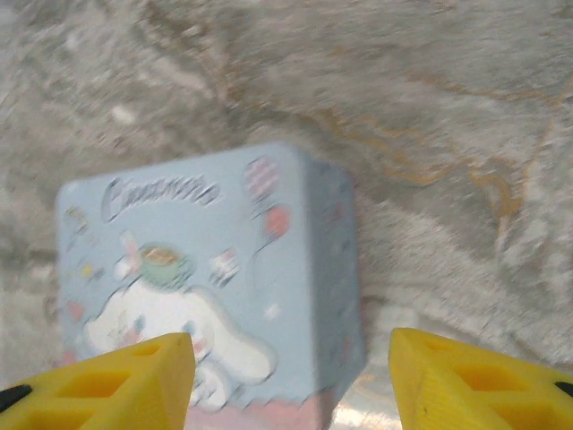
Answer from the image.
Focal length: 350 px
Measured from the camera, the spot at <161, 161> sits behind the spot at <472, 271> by 0.10 m.
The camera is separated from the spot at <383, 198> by 0.20 m.
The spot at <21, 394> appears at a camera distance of 0.06 m.
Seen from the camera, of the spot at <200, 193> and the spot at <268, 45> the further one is the spot at <268, 45>.
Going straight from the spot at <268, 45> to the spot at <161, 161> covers 0.12 m.
